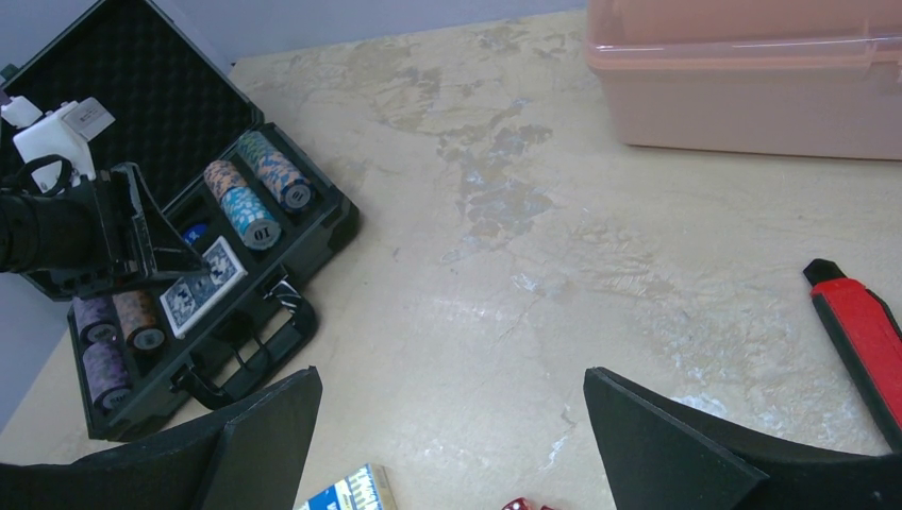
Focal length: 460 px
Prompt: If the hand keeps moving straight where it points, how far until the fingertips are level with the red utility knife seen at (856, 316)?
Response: The gripper's remaining advance to be level with the red utility knife seen at (856, 316) is 0.097 m.

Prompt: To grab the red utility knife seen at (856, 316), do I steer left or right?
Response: In the photo, the red utility knife seen at (856, 316) is found to the right of the gripper.

